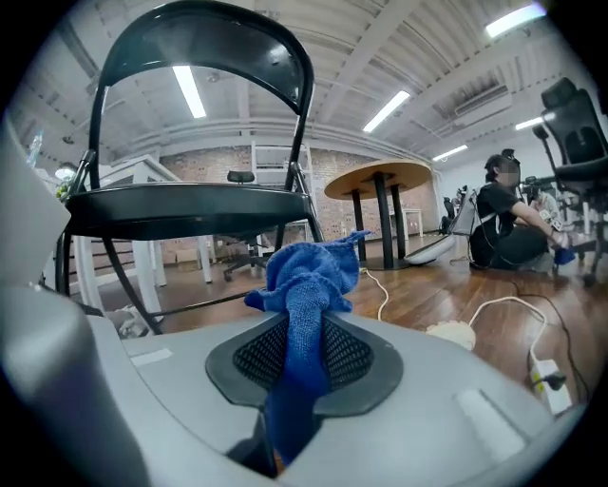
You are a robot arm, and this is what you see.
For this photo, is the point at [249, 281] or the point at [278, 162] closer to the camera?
the point at [249, 281]

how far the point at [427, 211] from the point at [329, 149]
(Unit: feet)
12.8ft

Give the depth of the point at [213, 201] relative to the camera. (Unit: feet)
0.5ft

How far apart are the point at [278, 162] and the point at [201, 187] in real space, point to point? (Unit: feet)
9.6ft

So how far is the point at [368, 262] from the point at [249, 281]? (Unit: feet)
3.6ft

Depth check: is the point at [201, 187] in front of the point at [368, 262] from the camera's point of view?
yes

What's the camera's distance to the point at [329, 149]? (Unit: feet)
10.3ft

